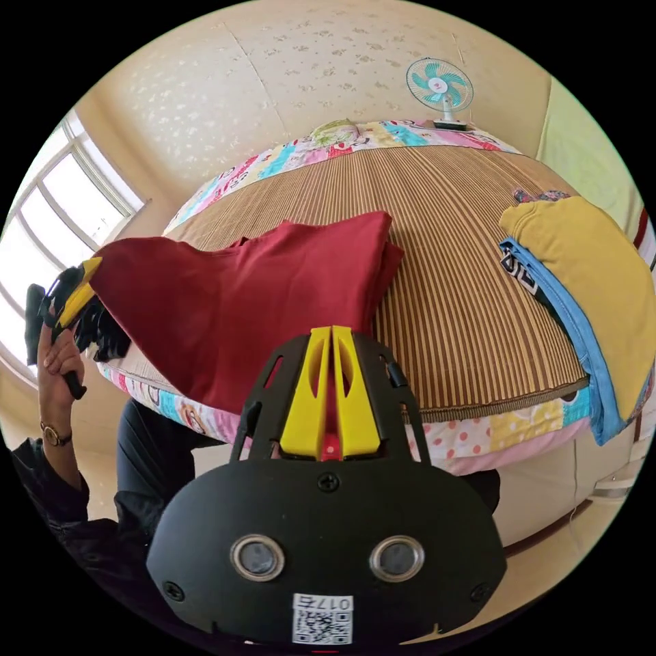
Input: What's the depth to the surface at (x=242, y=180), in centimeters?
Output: 70.0 cm
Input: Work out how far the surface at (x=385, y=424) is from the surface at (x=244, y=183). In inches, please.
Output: 39.4 in
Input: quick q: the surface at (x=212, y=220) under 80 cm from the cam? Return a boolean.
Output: true
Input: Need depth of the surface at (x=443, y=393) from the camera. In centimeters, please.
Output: 15.5 cm
